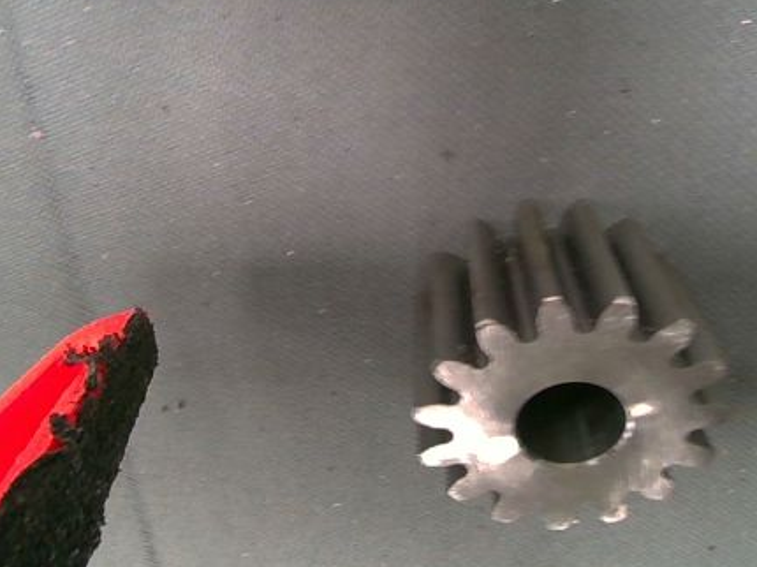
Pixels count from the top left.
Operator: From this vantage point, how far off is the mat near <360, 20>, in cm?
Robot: 9.0 centimetres.
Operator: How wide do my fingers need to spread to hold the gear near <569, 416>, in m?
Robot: 0.037 metres.
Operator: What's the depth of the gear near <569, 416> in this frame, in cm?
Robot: 9.4 centimetres.
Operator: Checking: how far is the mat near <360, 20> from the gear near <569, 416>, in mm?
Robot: 61 millimetres.
